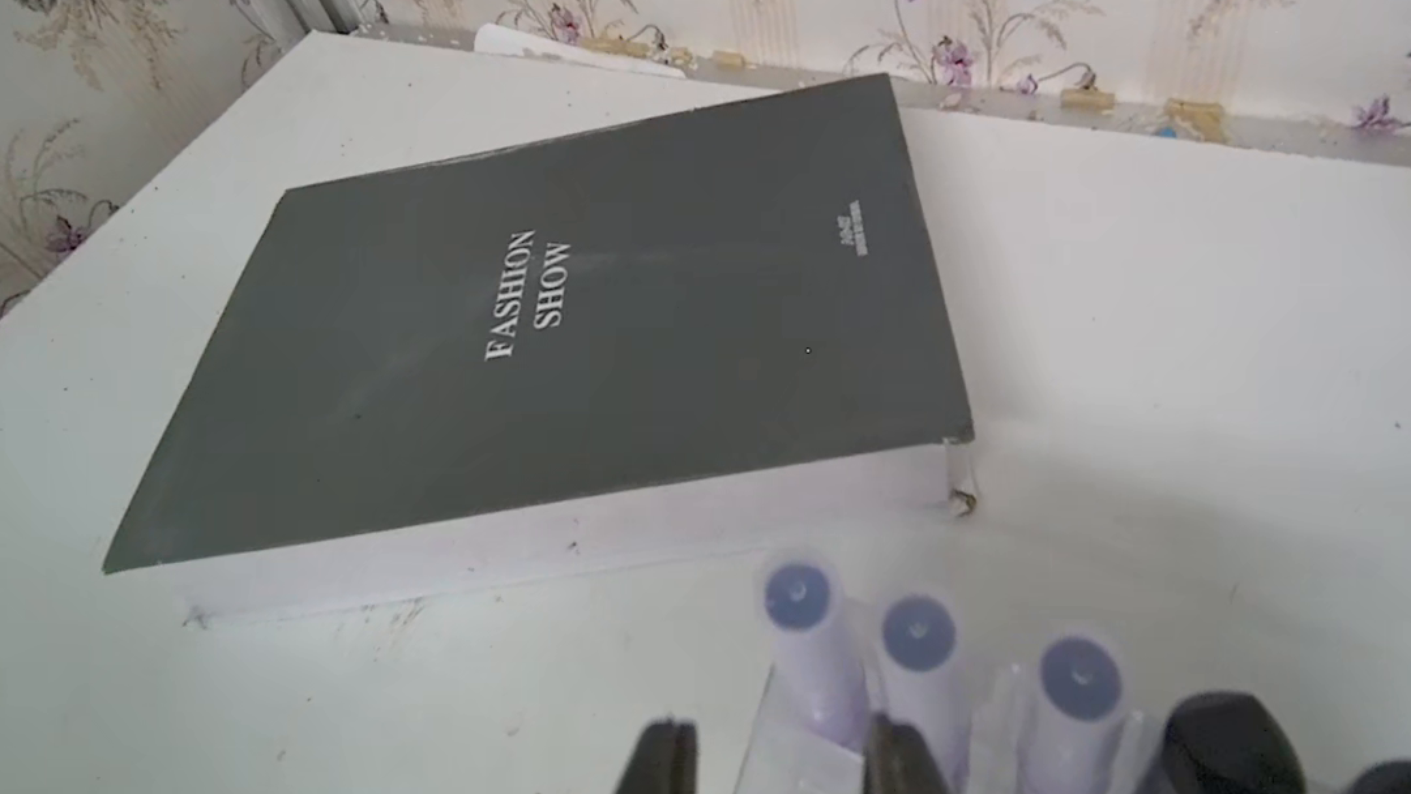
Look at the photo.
Question: Sweeping across the picture rightward, which of the book or the lipsticks gets touched last?
Answer: the lipsticks

Question: Would it be wrong to say the lipsticks is in the right half of the picture?
Answer: no

Question: If the screen darkens row by row starting at the top, which of the book or the lipsticks goes dark first?
Answer: the book

